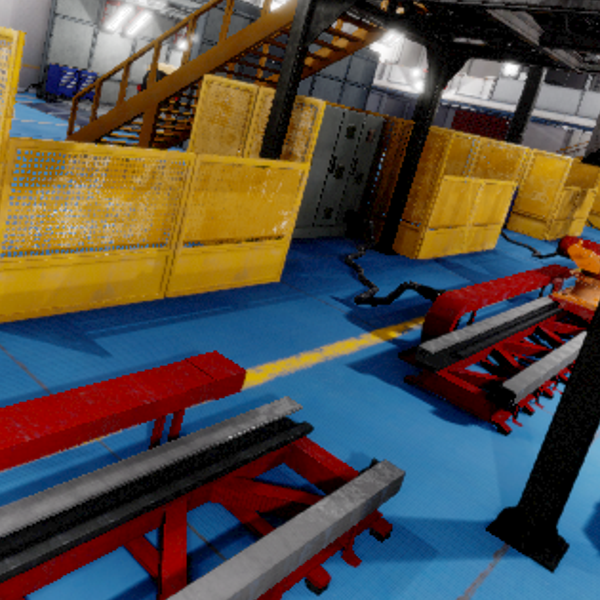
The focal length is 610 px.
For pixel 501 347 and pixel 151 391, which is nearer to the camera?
pixel 151 391

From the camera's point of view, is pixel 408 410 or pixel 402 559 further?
pixel 408 410

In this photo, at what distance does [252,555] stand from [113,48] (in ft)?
77.6

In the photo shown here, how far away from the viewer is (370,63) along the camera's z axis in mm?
23692

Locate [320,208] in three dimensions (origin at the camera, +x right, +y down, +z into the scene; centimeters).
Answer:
(29, -157, 1034)

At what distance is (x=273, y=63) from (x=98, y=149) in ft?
51.9

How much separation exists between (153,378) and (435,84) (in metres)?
8.30

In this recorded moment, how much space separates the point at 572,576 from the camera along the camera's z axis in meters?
4.08

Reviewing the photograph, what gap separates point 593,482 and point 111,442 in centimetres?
360

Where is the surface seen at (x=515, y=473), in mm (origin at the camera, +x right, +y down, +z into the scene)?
(1464, 1185, 5000)

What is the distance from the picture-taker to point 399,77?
35.6m

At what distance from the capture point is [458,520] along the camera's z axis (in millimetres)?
4195

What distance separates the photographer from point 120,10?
20.8m

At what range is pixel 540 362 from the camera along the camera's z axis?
20.7 feet

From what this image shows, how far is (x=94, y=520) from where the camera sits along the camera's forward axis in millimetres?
2675

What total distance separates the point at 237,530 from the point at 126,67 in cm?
968

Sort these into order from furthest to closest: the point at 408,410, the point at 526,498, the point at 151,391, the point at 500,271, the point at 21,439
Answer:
the point at 500,271
the point at 408,410
the point at 526,498
the point at 151,391
the point at 21,439

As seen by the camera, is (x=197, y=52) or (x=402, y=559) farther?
(x=197, y=52)

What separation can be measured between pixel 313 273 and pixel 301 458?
15.6 feet

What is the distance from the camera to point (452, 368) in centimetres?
612

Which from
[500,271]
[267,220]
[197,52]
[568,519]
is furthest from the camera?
[197,52]

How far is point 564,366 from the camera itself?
6798 mm

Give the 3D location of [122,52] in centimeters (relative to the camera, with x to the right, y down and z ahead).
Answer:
(-714, -1006, 2280)
